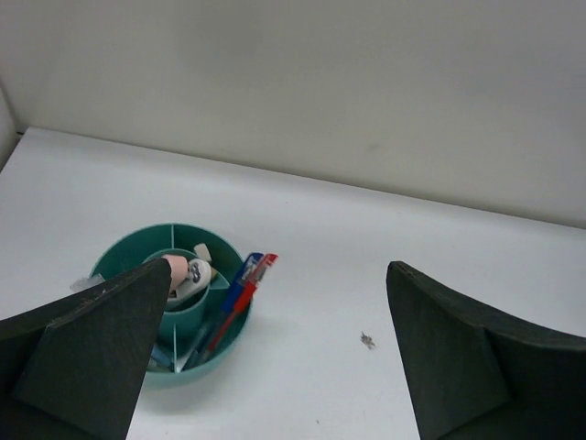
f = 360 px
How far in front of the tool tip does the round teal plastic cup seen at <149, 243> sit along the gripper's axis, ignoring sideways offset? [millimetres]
133 mm
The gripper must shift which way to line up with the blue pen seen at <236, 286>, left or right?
left
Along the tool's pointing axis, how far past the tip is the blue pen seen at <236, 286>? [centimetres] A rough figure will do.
9 cm
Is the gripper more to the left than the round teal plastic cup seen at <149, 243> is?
no
